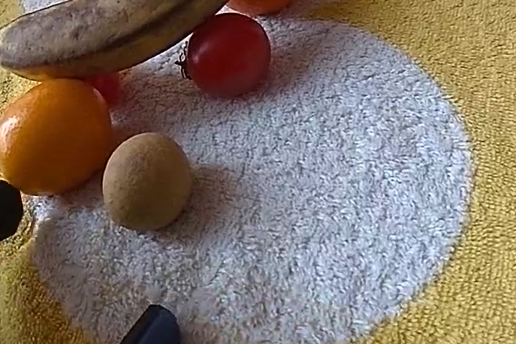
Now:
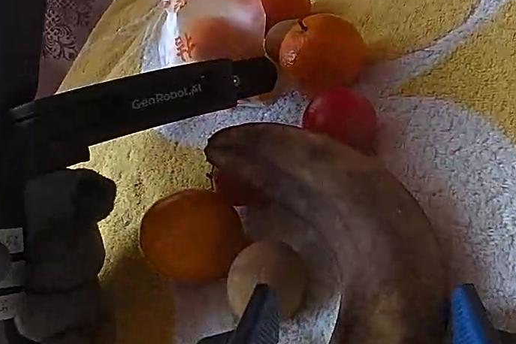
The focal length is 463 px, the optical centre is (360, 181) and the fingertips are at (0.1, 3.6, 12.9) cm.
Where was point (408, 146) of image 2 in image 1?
[317, 67]
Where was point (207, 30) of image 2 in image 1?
out of view
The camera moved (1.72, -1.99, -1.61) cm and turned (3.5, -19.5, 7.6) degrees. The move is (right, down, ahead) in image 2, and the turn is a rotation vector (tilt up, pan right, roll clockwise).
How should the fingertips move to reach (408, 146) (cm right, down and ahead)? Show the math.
In image 1: (317, 67)
Lens distortion: small
With the camera's turn undone = (317, 67) rotated by (-3.5, 19.5, -7.6) degrees = (463, 91)
Shift in x = 463 - 408 = 55 px
Pixels from centre = 463 - 360 = 103 px
Depth = (focal length · move right - pixels from centre · move ahead) / shift = (463 · 1.72 - 103 · (-1.61)) / 55 = (796.36 - (-165.83)) / 55 = 962.19 / 55 = 17.5 cm
Right of the camera = (x - centre x) · depth / focal length = (408 - 360) · 17.5 / 463 = 1.8 cm
Down from the camera = (y - centre y) · depth / focal length = (146 - 181) · 17.5 / 463 = -1.3 cm
From the fingertips = (right, down, depth) - fingertips = (1.8, -1.3, 17.5) - (0.1, 3.6, 12.9) = (1.7, -4.9, 4.6) cm
Between the fingers? no
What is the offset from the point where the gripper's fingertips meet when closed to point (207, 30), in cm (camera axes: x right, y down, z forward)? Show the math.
In image 1: out of view, so can't triangulate
Depth by eye ≈ 22.0 cm
Right of the camera ≈ -7.9 cm
Down from the camera ≈ -7.8 cm
From the fingertips = (right, down, depth) - fingertips = (-7.9, -7.8, 22.0) - (0.1, 3.6, 12.9) = (-8.0, -11.4, 9.1) cm
Between the fingers? no
